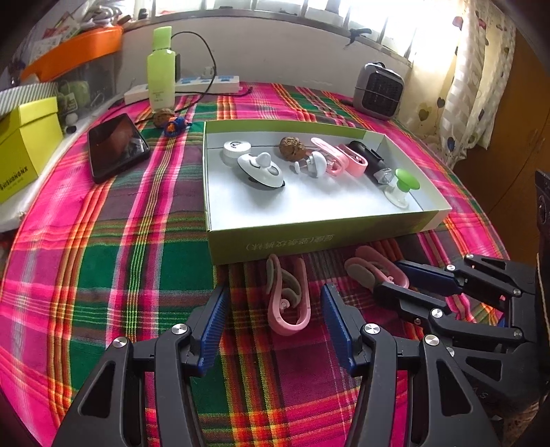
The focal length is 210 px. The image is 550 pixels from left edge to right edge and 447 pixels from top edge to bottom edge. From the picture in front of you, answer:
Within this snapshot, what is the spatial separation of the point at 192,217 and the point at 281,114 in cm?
24.2

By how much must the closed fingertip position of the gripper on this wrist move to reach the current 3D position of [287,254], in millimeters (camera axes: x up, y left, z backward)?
(21, -9, -13)

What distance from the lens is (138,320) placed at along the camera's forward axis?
0.103 m

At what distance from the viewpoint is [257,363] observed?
0.102 meters

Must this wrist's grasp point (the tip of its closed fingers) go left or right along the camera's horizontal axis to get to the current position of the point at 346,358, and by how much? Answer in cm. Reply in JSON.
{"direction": "right", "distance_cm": 2.8}

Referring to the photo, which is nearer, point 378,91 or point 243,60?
point 378,91

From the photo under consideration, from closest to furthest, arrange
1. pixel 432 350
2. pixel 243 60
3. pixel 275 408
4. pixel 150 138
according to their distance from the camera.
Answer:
pixel 432 350, pixel 275 408, pixel 150 138, pixel 243 60

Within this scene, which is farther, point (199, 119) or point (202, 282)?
point (199, 119)

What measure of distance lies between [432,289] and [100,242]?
25.5 cm

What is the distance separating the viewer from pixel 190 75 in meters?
0.433

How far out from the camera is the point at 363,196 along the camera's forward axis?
20.3 cm

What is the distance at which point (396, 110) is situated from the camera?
15.28 inches

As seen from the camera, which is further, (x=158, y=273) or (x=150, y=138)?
(x=150, y=138)

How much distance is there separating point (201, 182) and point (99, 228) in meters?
0.103

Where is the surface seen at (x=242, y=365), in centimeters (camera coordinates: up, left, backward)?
(-7.3, 1.8, -10.0)

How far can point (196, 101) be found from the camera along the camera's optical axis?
0.984 ft

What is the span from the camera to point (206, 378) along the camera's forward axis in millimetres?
92

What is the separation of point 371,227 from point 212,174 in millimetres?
143

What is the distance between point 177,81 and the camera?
0.328 meters

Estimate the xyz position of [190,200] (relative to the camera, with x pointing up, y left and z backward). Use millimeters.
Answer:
(27, 70, -163)

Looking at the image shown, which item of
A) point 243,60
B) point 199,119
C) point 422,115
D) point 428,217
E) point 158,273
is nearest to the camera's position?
point 158,273

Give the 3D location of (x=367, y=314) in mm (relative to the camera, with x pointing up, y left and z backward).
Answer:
(-56, -64, -128)

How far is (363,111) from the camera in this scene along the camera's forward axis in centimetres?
40.5

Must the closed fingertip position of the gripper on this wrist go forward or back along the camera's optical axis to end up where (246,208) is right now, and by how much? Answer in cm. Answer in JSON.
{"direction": "forward", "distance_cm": 3.6}

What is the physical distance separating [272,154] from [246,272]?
0.140m

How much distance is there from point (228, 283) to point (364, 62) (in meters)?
0.750

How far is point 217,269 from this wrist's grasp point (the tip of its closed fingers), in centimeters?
3.9
